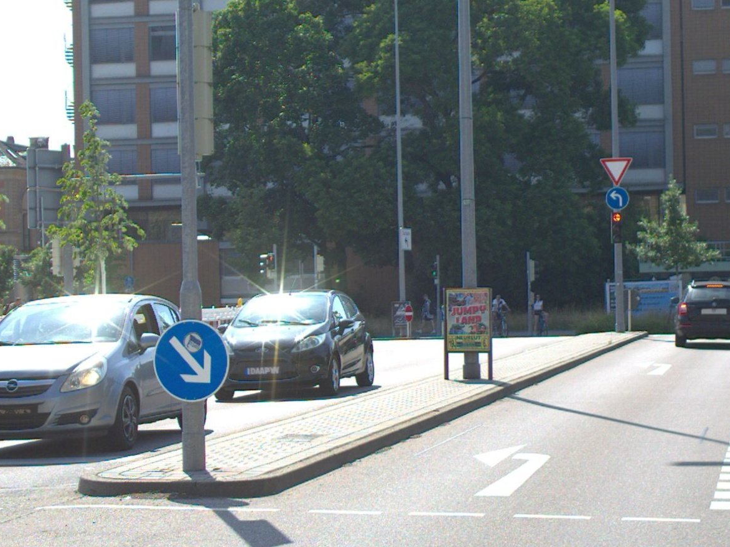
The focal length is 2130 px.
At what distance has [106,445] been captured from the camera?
2025 cm

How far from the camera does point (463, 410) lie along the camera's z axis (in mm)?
22866

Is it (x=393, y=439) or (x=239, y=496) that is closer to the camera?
(x=239, y=496)

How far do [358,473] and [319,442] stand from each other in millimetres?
1759

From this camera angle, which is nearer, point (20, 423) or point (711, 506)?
point (711, 506)

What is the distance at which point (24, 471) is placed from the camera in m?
17.7

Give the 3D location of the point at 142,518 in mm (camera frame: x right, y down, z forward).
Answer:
(-1437, 1569, 13705)

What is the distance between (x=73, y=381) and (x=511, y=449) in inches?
156

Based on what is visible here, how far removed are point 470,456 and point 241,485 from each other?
3863mm

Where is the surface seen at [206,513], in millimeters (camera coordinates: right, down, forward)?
(-1047, 1582, 14107)

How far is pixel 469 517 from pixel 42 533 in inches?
109

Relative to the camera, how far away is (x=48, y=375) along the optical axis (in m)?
19.1

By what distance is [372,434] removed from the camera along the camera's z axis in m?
19.1

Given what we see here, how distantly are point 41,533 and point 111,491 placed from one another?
2130mm

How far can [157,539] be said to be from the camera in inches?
500

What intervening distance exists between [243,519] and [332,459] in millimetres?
3156

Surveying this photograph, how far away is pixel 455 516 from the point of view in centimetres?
1378

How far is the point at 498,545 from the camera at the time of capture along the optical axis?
1240 centimetres

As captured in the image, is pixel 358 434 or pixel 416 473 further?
pixel 358 434

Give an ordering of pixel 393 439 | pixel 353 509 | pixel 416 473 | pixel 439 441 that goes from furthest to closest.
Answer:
pixel 439 441 → pixel 393 439 → pixel 416 473 → pixel 353 509

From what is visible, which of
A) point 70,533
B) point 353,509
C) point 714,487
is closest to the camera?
point 70,533

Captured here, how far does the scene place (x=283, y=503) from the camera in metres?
14.6

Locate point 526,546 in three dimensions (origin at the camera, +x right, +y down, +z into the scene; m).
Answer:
(0.94, 1.57, 12.36)
